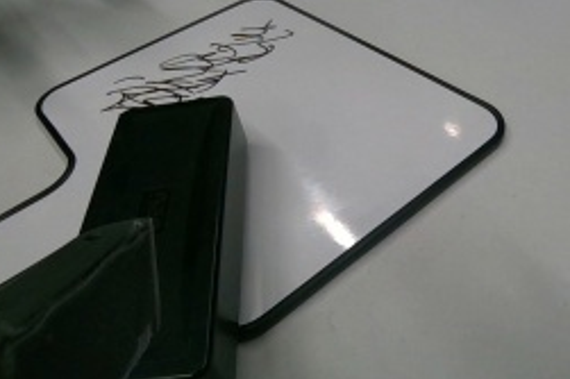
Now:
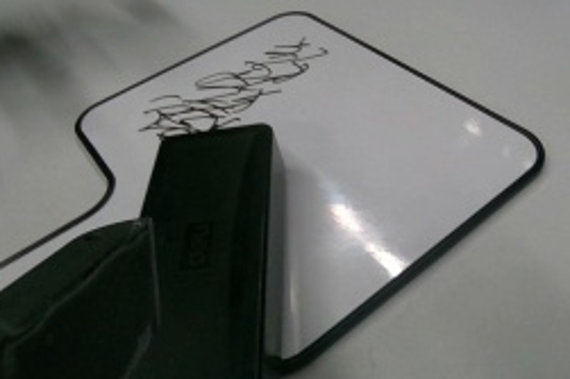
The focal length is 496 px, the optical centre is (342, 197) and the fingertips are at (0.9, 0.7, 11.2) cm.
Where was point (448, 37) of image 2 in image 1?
[414, 19]
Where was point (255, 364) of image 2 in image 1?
[207, 322]
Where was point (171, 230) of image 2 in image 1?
[127, 198]
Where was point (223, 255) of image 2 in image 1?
[178, 220]
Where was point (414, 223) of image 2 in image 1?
[375, 194]
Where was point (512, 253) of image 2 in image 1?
[473, 222]
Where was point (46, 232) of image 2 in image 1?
[4, 209]
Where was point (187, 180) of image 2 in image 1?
[144, 151]
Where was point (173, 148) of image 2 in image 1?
[132, 121]
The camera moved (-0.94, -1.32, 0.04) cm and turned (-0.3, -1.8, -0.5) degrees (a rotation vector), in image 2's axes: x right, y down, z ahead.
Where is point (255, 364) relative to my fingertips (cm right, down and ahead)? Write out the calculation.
In image 1: (207, 322)
Lens distortion: small
With the camera's turn undone = (207, 322) rotated by (0.3, 1.8, 0.5) degrees = (223, 317)
Parallax in y = 317 − 364 = -47 px
Pixels from centre = 317 − 197 = 120 px
Depth = (focal length × move down − pixels from centre × move ahead) / parallax = (496 × (-1.32) − 120 × 0.04) / (-47) = (-654.72 − 4.8) / (-47) = -659.52 / (-47) = 14.0 cm
Right of the camera = (x − centre x) × depth / focal length = (255 − 342) × 14.0 / 496 = -2.5 cm
Down from the camera = (y − centre y) × depth / focal length = (364 − 197) × 14.0 / 496 = 4.7 cm
From the fingertips = (right, down, depth) − fingertips = (-2.5, 4.7, 14.0) − (0.9, 0.7, 11.2) = (-3.4, 4.0, 2.8) cm
Between the fingers? no
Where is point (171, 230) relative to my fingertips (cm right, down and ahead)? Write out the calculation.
In image 1: (127, 198)
Lens distortion: small
With the camera's turn undone = (127, 198) rotated by (0.3, 1.8, 0.5) degrees = (145, 194)
Parallax in y = 194 − 230 = -36 px
Pixels from centre = 194 − 197 = -3 px
Depth = (focal length × move down − pixels from centre × move ahead) / parallax = (496 × (-1.32) − (-3) × 0.04) / (-36) = (-654.72 − (-0.12)) / (-36) = -654.6 / (-36) = 18.2 cm
Right of the camera = (x − centre x) × depth / focal length = (171 − 342) × 18.2 / 496 = -6.3 cm
Down from the camera = (y − centre y) × depth / focal length = (230 − 197) × 18.2 / 496 = 1.2 cm
From the fingertips = (right, down, depth) − fingertips = (-6.3, 1.2, 18.2) − (0.9, 0.7, 11.2) = (-7.2, 0.5, 7.0) cm
Between the fingers? no
